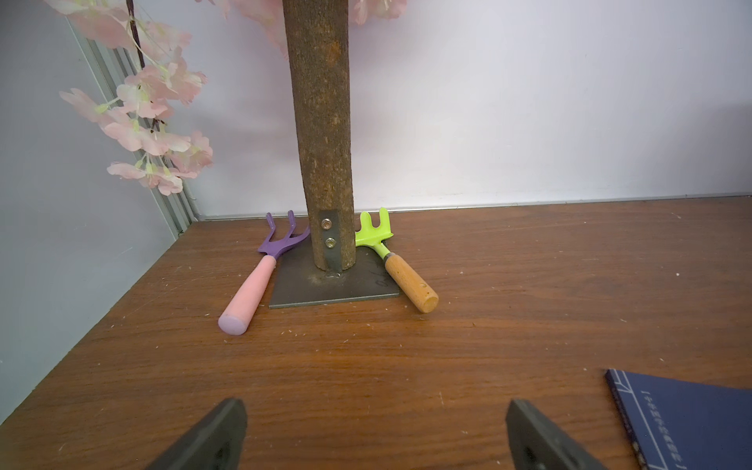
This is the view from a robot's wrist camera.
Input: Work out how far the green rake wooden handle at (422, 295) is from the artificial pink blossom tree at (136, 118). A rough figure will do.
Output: 12 inches
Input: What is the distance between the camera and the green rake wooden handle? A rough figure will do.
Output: 10 inches
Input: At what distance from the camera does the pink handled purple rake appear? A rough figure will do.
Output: 10 inches
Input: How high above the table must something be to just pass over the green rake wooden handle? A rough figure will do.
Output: 1 inch
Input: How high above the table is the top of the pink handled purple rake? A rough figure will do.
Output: 1 inch
